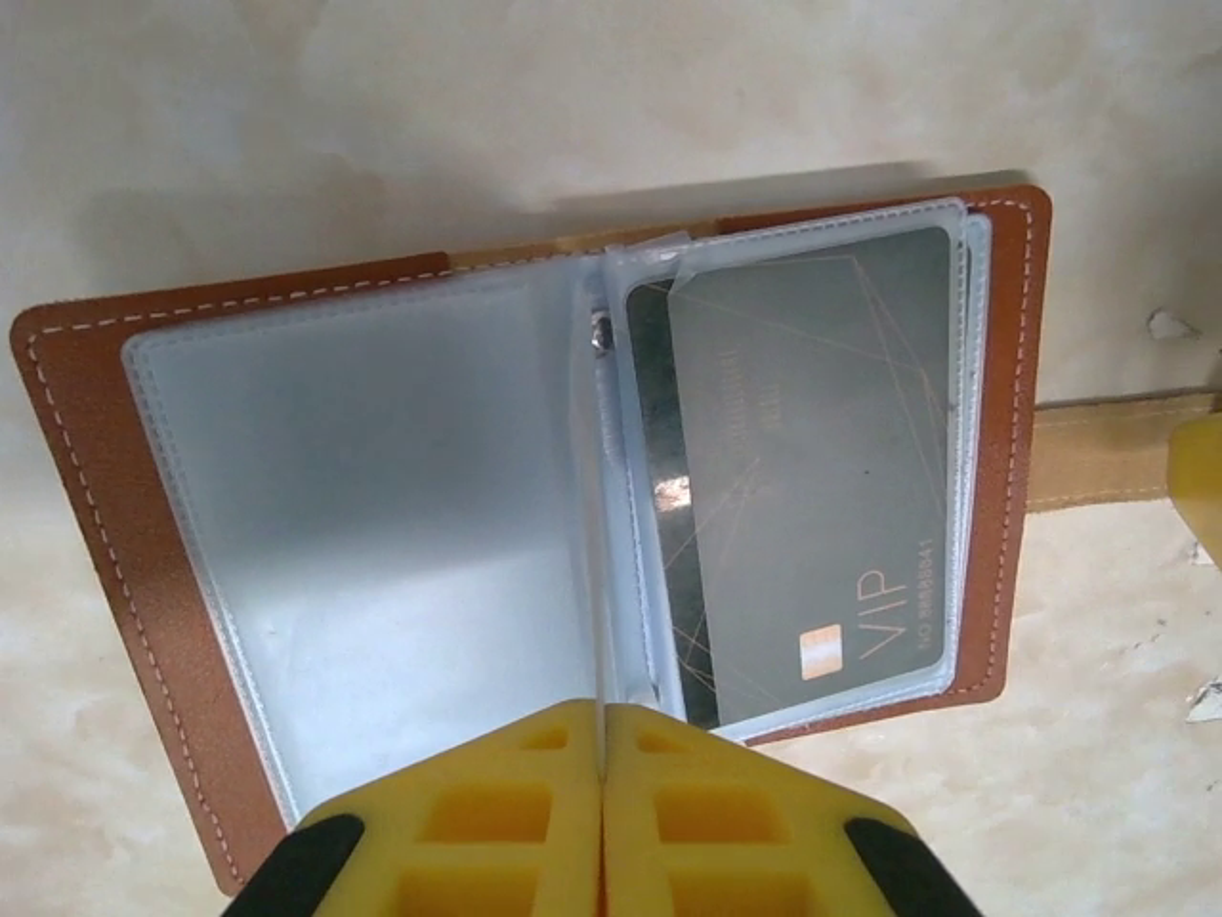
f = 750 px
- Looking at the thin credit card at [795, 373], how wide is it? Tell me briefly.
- That'd be about 2.1in.
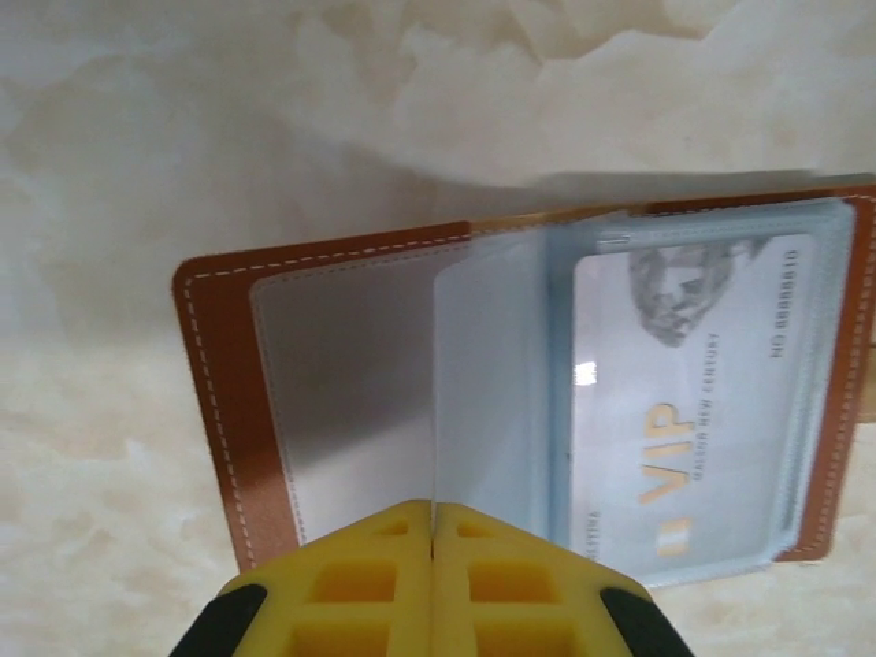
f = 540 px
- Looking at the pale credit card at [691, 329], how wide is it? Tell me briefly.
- That'd be about 2.2in.
